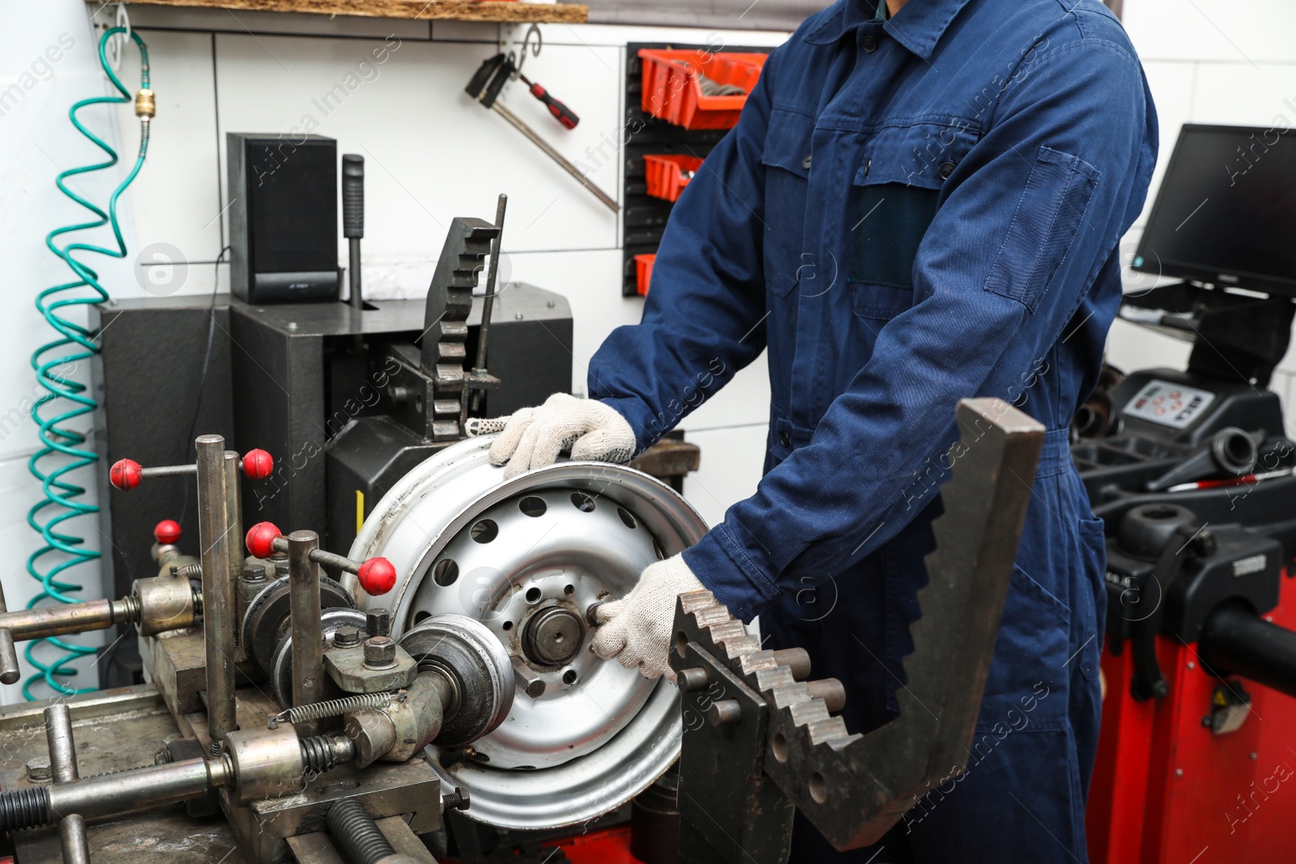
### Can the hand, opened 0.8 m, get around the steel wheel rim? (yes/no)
Yes

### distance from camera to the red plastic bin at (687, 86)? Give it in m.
It's 2.83 m away.

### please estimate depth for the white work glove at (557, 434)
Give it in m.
Around 1.94 m.

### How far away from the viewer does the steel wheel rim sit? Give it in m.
Roughly 1.77 m.

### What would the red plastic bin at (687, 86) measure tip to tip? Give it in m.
Roughly 0.18 m at its longest.

